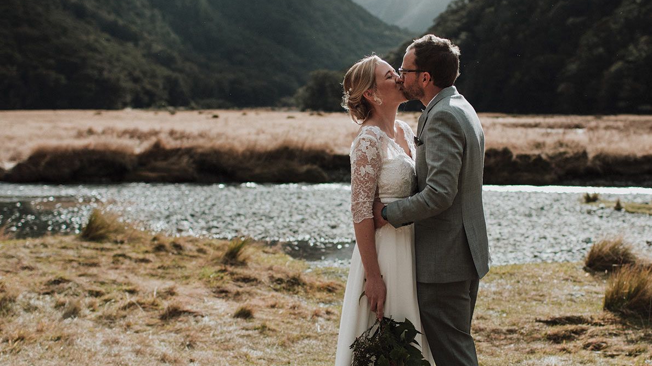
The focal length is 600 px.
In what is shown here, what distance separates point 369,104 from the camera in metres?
3.59

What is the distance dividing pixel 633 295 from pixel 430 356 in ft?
13.1

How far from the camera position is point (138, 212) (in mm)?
17321

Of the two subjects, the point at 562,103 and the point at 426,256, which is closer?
the point at 426,256

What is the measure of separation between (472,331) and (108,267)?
532 cm

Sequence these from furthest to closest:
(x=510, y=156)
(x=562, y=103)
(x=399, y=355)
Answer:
(x=562, y=103) → (x=510, y=156) → (x=399, y=355)

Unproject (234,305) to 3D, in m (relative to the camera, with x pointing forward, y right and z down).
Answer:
(7.53, -1.10, 1.51)

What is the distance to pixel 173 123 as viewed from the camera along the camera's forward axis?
41.3m

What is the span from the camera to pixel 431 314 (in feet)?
11.5

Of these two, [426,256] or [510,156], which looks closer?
[426,256]

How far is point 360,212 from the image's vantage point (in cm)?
338

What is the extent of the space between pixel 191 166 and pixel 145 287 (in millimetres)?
17306

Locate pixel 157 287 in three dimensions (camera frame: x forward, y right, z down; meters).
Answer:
(7.98, -2.12, 1.34)

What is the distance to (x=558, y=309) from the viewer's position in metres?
7.12

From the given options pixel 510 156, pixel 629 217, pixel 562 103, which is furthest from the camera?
pixel 562 103

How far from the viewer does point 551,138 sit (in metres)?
27.0

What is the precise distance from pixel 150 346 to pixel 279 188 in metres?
16.5

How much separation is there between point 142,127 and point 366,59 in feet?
107

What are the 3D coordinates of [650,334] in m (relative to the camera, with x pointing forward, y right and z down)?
(6.02, 3.48, 1.63)

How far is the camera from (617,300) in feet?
22.2

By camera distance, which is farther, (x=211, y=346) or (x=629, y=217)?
(x=629, y=217)

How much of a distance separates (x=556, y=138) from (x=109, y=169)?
19064 mm

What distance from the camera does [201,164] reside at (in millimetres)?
25311
